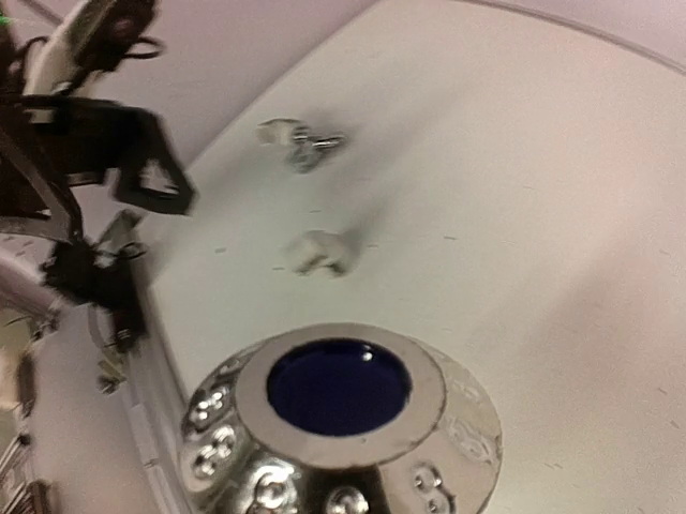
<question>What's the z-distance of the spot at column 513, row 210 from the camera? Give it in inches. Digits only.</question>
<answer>12.6</answer>
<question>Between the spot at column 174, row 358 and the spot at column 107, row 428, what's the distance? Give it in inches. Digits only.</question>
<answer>7.0</answer>
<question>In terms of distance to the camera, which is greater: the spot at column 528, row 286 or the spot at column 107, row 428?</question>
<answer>spot at column 107, row 428</answer>
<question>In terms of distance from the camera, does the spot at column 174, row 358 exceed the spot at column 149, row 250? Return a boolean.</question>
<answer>false</answer>
